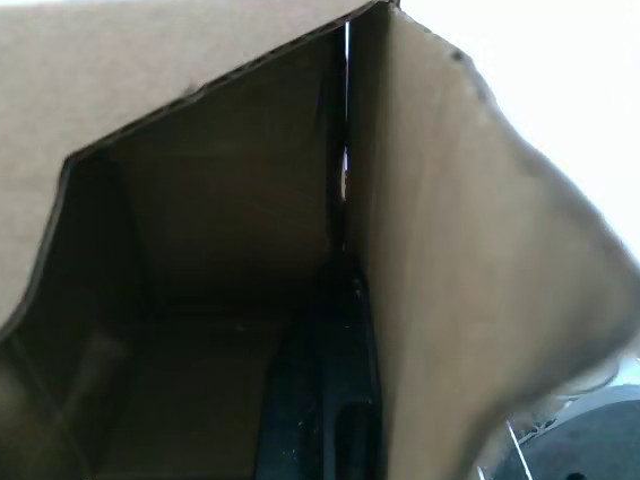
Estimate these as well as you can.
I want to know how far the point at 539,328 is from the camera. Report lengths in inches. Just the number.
1.5
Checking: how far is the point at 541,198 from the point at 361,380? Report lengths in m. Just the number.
0.034
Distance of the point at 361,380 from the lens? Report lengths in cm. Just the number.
6.2
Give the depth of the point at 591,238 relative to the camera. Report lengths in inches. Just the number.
1.5
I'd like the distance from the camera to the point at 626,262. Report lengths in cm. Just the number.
3.6
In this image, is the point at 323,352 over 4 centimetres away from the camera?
yes
